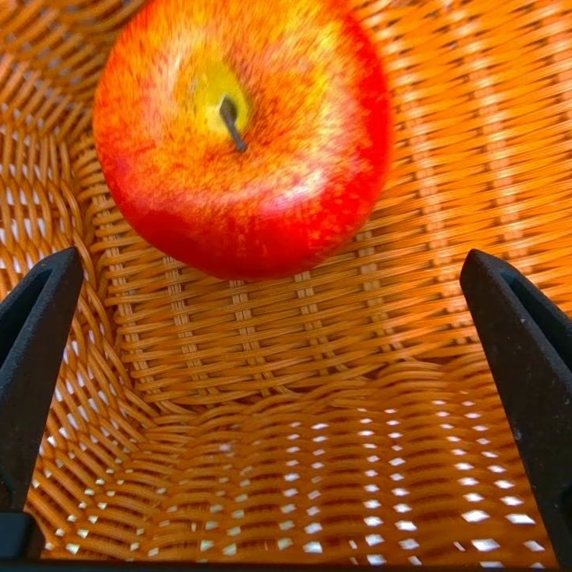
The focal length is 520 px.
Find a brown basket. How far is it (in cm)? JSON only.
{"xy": [279, 431], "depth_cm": 17.1}
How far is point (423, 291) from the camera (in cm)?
18.0
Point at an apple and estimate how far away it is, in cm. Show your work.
Pixel: (243, 136)
Edge pixels: (94, 139), (391, 139)
Size in the image = 391 - 94 = 297 px
Actual size ~ 7.9 cm
Distance from the camera = focal length * actual size / size in the image = 520 * 7.9 / 297 = 13.8 cm
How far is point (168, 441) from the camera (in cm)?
18.4
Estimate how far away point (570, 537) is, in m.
0.079
